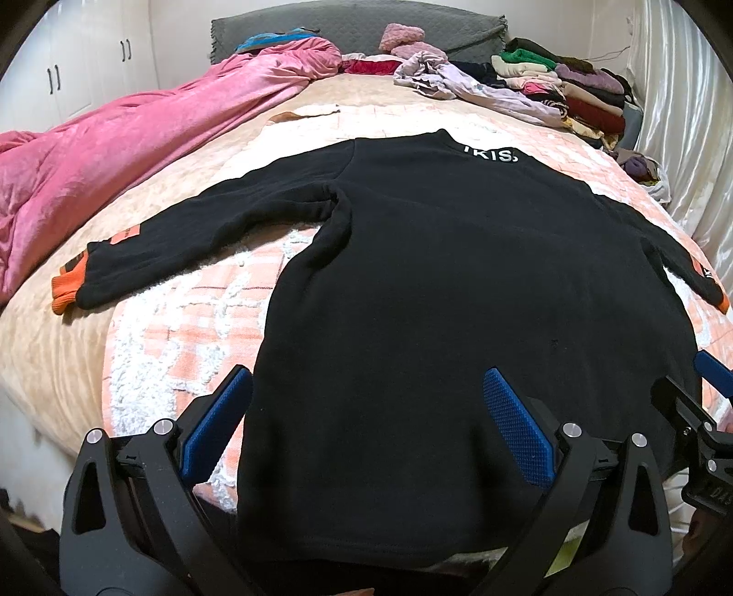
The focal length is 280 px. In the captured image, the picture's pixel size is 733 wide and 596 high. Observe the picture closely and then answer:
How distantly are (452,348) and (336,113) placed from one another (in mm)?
560

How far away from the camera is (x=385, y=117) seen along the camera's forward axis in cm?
50.6

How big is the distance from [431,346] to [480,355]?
0.030 m

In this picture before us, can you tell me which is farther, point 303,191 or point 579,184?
point 579,184

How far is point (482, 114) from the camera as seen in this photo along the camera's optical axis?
63.6 cm

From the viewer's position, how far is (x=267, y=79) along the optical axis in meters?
0.621

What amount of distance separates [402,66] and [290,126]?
2.674 ft

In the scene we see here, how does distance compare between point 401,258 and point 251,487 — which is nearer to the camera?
point 251,487

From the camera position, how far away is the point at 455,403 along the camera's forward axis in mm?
131

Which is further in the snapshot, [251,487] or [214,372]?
[214,372]

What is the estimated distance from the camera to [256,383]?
0.133 m

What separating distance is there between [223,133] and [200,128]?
0.064 meters

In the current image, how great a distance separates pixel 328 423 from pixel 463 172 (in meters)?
0.296

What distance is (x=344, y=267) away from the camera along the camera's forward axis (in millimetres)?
182

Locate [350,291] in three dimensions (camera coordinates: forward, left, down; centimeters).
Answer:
(16.8, 0.9, 0.0)

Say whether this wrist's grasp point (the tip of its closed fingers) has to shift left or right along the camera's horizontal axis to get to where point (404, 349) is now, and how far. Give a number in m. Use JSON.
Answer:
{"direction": "right", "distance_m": 0.021}

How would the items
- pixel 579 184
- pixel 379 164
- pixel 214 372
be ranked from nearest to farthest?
1. pixel 214 372
2. pixel 379 164
3. pixel 579 184

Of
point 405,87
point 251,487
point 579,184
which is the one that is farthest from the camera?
point 405,87

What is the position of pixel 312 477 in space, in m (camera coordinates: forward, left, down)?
(0.109, 0.025, 0.087)

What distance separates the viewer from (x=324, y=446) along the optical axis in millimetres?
119

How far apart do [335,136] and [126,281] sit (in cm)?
36.1

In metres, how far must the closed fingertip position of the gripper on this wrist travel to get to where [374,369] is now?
0.014

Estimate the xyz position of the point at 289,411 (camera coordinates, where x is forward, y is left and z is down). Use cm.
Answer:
(12.7, 3.8, 5.9)

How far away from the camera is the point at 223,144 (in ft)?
1.435

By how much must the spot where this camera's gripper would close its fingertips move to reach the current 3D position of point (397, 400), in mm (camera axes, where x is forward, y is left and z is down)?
(2, -16, 19)

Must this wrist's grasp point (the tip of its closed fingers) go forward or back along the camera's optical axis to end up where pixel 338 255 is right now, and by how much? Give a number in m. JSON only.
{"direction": "forward", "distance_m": 0.060}

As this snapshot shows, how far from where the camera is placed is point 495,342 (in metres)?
0.153
